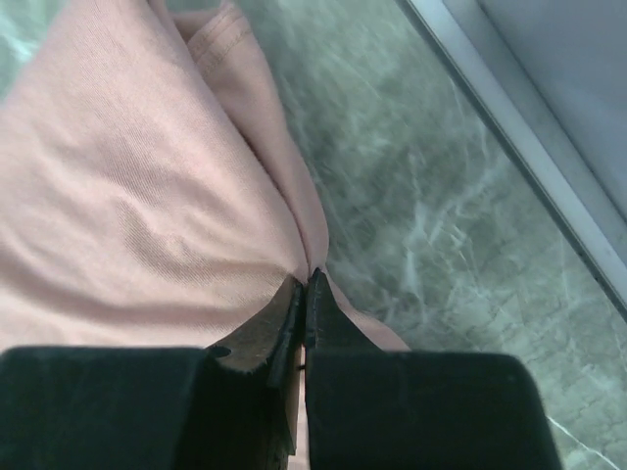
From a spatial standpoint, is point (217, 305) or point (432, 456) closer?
point (432, 456)

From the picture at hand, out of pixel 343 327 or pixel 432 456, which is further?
pixel 343 327

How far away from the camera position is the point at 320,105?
150 millimetres

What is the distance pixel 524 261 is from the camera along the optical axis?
0.162 metres

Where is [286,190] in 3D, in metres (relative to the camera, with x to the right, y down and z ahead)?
(-0.013, -0.015, 0.140)

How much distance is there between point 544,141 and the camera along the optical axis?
14.7 centimetres

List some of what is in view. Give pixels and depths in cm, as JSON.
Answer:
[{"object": "pink t-shirt", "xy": [147, 196], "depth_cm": 14.5}]

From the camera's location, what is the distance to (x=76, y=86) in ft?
0.449

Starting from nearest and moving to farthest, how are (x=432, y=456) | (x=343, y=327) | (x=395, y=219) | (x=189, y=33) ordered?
(x=432, y=456)
(x=343, y=327)
(x=189, y=33)
(x=395, y=219)

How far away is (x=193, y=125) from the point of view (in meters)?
0.132

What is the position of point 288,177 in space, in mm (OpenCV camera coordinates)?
(-12, -20, 140)

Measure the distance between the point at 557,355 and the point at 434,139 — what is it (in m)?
0.115

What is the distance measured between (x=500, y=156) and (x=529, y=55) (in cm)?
3.6

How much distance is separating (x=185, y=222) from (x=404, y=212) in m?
0.087

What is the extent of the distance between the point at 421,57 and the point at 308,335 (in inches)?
4.39

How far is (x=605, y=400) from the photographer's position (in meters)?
0.179

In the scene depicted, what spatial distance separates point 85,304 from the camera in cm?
16.6

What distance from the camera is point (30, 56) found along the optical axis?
15.6cm
